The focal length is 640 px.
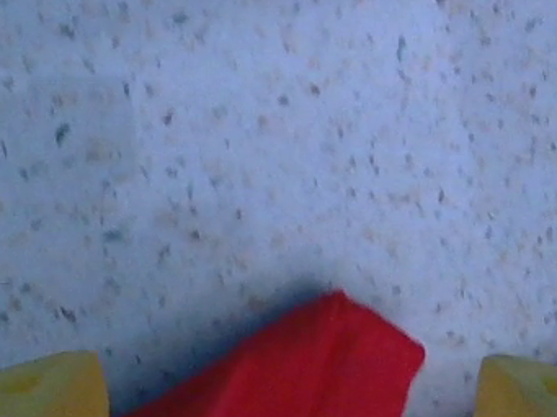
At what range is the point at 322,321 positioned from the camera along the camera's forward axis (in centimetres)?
14.8

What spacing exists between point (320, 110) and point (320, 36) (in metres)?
0.018

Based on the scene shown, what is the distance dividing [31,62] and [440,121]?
0.335 ft

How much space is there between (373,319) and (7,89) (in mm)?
98

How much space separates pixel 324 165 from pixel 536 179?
0.213ft

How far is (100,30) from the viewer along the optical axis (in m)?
0.139

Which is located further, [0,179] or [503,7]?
[503,7]

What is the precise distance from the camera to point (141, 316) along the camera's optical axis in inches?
5.87

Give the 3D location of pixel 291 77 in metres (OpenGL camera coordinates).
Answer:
(0.003, 0.032, -0.154)

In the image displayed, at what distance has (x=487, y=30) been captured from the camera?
0.169m

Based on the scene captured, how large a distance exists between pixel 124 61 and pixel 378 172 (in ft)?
0.225

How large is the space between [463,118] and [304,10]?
5.2 centimetres

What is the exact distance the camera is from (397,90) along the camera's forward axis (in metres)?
0.163

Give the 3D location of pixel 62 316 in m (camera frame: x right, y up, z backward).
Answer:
(-0.048, -0.024, -0.144)

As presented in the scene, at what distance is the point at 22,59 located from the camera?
0.441ft

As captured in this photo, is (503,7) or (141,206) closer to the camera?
(141,206)

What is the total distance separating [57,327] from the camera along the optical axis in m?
0.144

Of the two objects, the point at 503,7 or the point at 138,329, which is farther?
the point at 503,7

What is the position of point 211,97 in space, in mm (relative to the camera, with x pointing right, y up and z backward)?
(-16, 26, -148)

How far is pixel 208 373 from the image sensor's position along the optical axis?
14.7 cm

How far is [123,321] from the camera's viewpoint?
14.8cm
